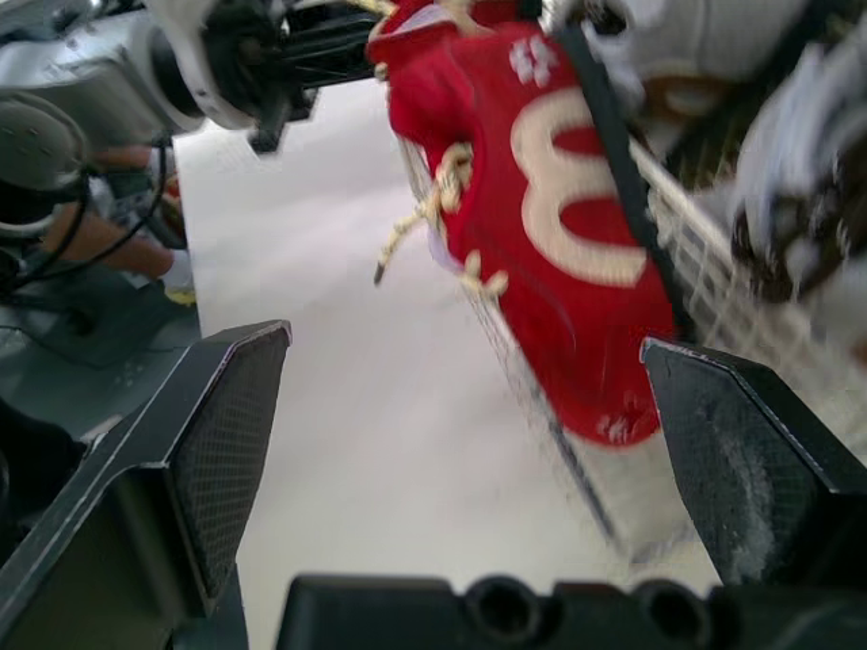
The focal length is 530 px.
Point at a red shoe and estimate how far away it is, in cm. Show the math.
Position in the image: (537, 229)
Opposite edges: (450, 39), (620, 444)
Size in the image = sqrt((620 - 450)^2 + (444 - 39)^2) = 439 px
Actual size: about 14.4 cm
Distance = focal length * actual size / size in the image = 530 * 14.4 / 439 = 17.4 cm
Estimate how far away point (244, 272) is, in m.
0.396
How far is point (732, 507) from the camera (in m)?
0.074
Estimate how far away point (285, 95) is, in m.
0.257
